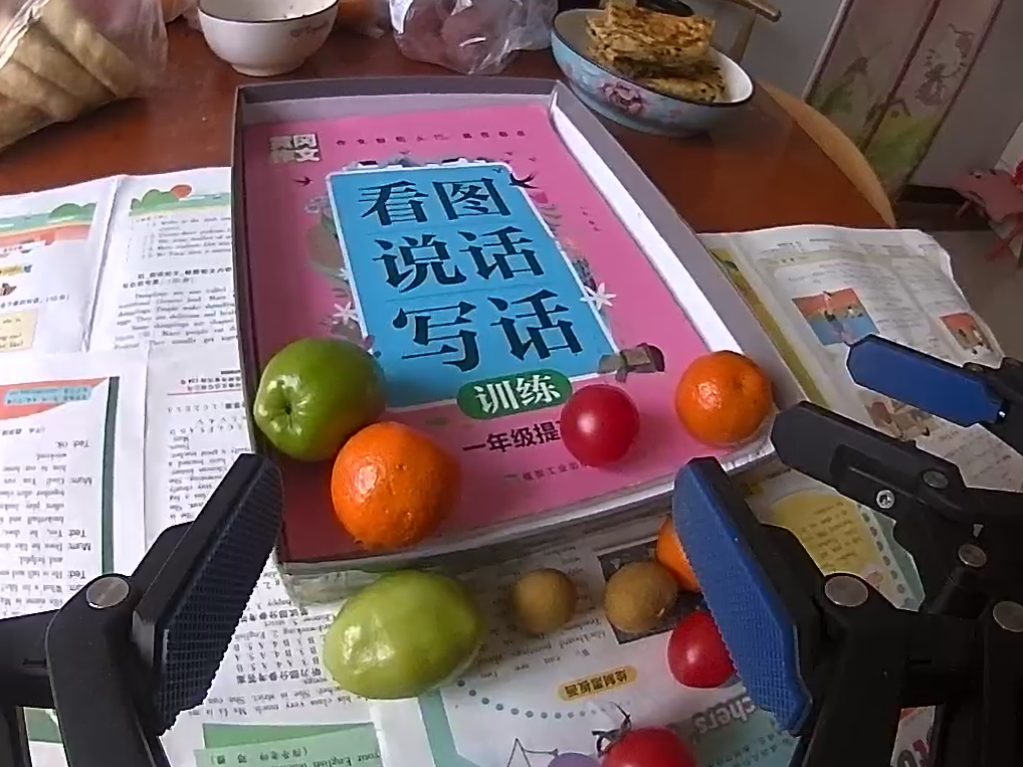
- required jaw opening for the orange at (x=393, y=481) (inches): 1.5
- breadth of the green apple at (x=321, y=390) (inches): 1.8
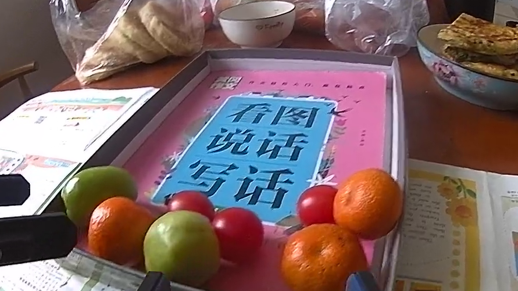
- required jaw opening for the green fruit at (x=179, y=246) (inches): 1.6
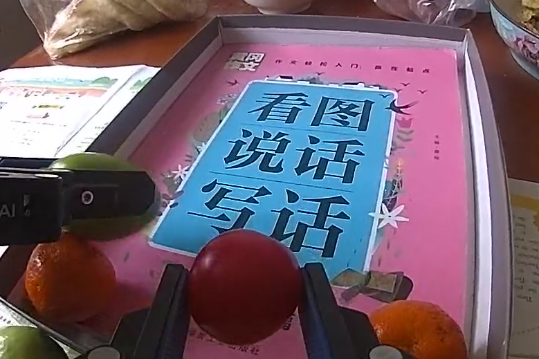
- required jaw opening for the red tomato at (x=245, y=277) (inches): 1.2
